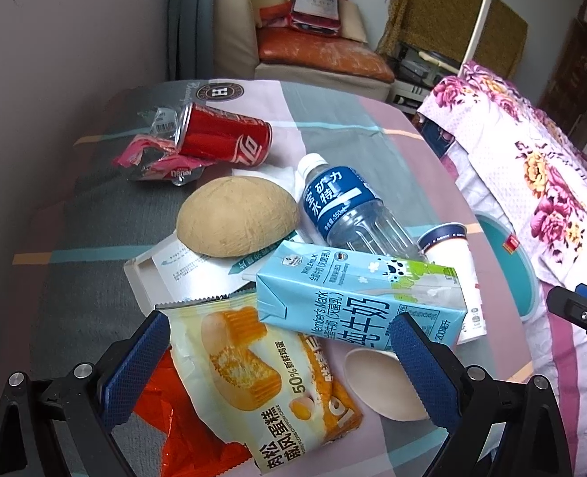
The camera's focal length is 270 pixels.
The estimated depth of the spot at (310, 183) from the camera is 24.8 cm.
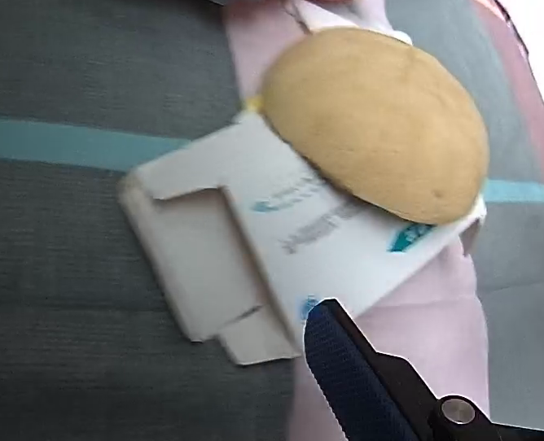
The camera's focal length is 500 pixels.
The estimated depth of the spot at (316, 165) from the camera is 16.1 cm.
